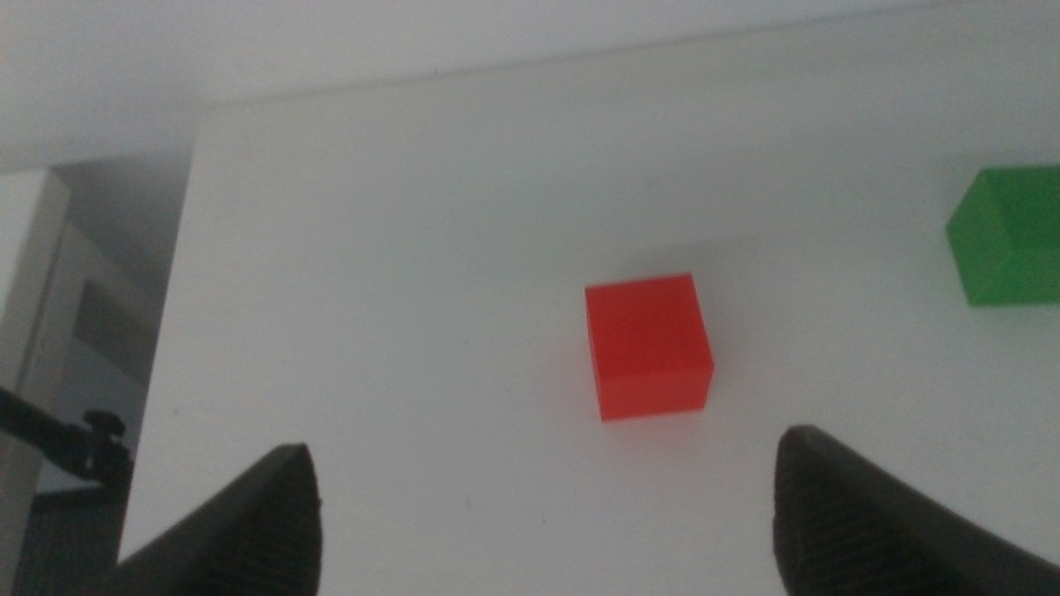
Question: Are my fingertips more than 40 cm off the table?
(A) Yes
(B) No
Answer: B

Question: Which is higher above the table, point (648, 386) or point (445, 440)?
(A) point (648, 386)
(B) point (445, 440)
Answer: A

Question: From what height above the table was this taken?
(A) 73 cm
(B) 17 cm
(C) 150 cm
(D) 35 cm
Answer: D

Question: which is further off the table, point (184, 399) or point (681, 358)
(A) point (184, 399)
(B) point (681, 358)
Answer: B

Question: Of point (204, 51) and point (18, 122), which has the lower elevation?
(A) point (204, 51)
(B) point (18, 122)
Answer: B

